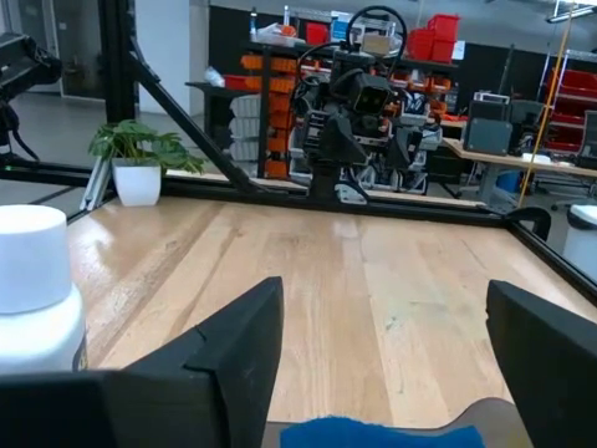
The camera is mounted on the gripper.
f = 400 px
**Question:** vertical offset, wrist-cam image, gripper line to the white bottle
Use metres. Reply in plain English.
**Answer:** The TCP, moving up or down in the tool frame to center on the white bottle, needs to go 0.016 m down.

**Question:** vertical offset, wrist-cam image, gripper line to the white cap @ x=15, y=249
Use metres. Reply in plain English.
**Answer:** The TCP, moving up or down in the tool frame to center on the white cap @ x=15, y=249, needs to go 0.008 m up.

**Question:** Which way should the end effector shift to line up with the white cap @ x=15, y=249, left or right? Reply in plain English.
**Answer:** From the hand's current position, the white cap @ x=15, y=249 is to the left.

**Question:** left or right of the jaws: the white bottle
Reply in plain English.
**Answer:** To reach the white bottle, the hand has to go left.

